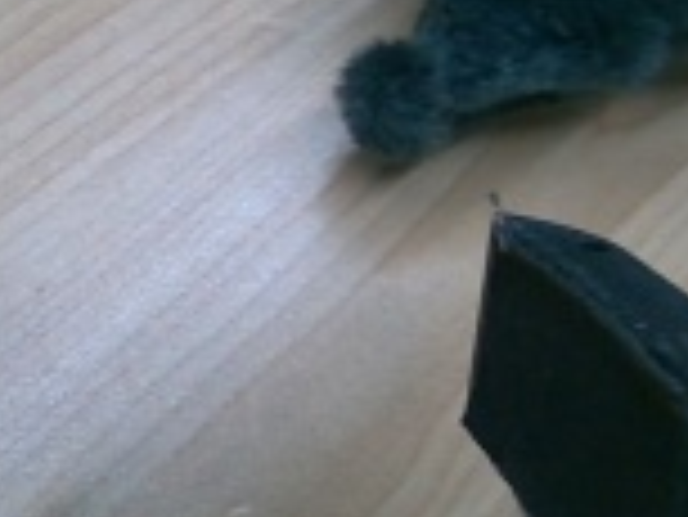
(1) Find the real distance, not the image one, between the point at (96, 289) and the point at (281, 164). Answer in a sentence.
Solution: Measured point to point, the point at (96, 289) and the point at (281, 164) are 0.036 m apart.
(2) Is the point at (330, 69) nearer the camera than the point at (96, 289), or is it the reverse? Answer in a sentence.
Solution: Of the two, the point at (330, 69) and the point at (96, 289), the one nearest the camera is the point at (96, 289).
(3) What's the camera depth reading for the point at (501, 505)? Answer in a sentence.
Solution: The camera sees the point at (501, 505) at a depth of 0.130 m.
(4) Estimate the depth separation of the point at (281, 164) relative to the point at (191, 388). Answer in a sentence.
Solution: Relative to the camera, the point at (281, 164) is deeper than the point at (191, 388) by 0.022 m.
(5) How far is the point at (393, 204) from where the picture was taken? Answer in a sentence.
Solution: The point at (393, 204) lies at roughly 0.153 m from the camera.
